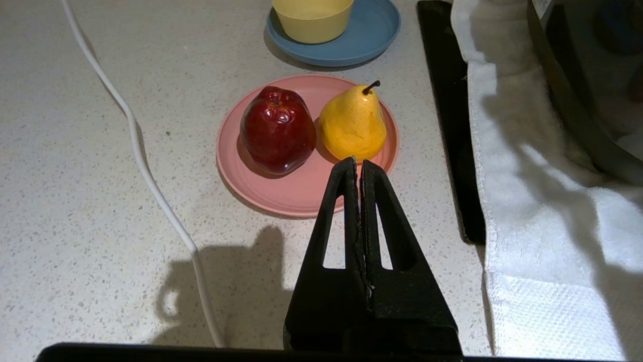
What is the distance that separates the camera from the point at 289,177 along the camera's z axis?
36.4 cm

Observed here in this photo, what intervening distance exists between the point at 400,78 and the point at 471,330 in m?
0.334

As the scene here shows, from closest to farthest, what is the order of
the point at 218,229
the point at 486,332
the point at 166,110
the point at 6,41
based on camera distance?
the point at 486,332, the point at 218,229, the point at 166,110, the point at 6,41

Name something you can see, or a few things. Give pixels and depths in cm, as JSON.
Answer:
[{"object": "white towel", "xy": [533, 211], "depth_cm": 33.5}]

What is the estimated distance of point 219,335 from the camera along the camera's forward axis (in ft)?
0.922

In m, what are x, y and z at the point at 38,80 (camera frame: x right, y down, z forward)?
(-0.408, -0.150, 0.462)

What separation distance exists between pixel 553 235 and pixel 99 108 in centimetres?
55.9

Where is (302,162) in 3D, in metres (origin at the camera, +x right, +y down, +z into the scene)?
(-0.023, -0.024, 0.350)

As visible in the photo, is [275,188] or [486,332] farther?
[275,188]

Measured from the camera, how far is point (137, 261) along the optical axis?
0.318m

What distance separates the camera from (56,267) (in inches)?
12.41

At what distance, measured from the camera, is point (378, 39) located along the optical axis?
50.2 cm

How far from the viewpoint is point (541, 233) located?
0.322 m

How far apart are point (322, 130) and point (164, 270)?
21.0cm

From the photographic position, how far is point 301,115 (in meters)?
0.310

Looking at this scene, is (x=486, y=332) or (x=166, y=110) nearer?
(x=486, y=332)

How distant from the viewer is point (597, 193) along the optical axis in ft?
1.105

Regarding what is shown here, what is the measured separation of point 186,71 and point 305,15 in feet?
0.665
